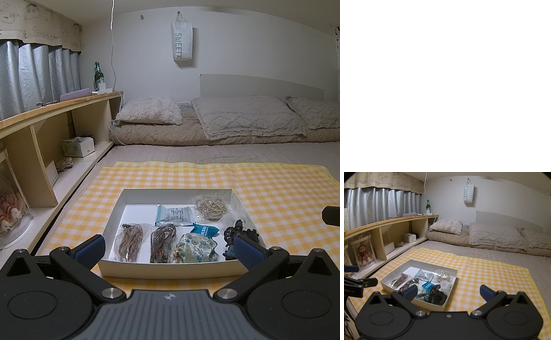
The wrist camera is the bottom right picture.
I want to know how far the yellow checked cloth at <486, 272> is from the white shallow box at <386, 285>.
Answer: around 22 inches
What's the spatial distance between the surface at <429, 307> and the surface at <416, 208>?
Answer: around 56 inches
How far away from the viewer does the yellow checked cloth at <486, 272> sit?
Answer: around 23 inches
How far away from the viewer does the white shallow box at <386, 285> sit?
Answer: around 13 inches
Which one is farther, camera-wise: the surface at <429, 307> or the surface at <508, 225>?
Answer: the surface at <508, 225>
What's the camera's distance to the surface at <435, 284>?
Answer: around 18 inches
